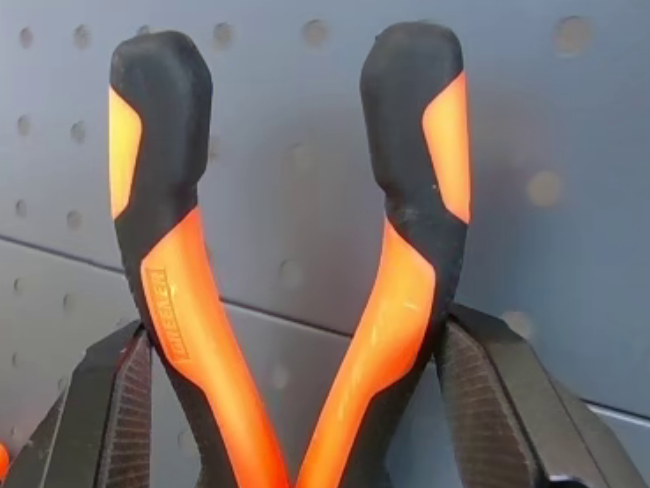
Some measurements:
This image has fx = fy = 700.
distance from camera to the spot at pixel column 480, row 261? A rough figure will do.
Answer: Estimated at 6 inches.
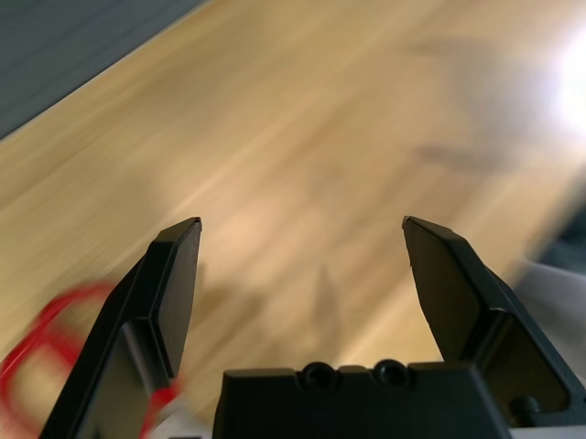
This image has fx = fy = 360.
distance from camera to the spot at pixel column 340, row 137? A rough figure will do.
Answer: Estimated at 11 inches.
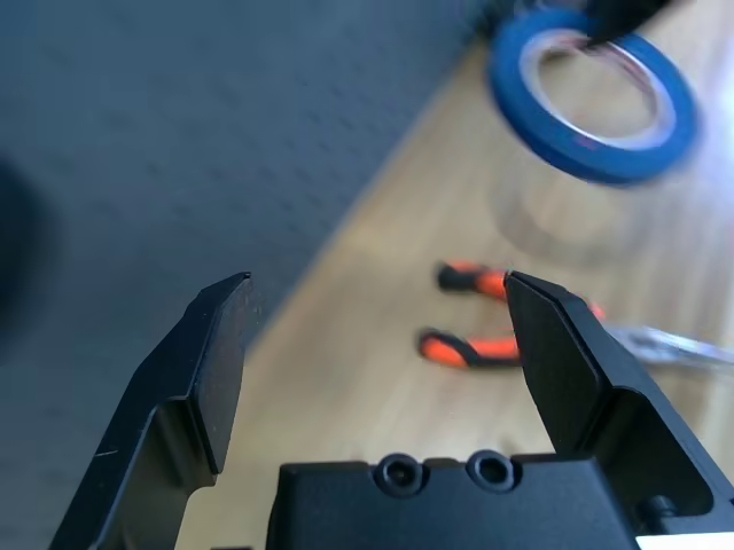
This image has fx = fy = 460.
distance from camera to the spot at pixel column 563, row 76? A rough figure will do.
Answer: Estimated at 16 inches.
